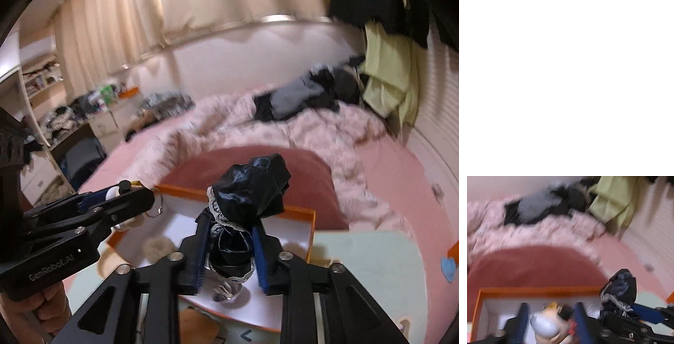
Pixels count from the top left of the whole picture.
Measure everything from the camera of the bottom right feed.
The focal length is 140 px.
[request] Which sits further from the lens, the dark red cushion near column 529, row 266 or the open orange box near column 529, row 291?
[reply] the dark red cushion
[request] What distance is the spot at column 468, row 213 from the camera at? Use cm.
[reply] 54.0 centimetres
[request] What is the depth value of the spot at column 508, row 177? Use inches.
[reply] 35.7 inches
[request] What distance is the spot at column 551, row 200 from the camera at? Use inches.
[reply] 34.0 inches
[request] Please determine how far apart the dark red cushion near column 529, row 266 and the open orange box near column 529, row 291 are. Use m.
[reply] 0.087 metres
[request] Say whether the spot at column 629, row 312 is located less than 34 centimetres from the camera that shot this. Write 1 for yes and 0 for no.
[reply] 1
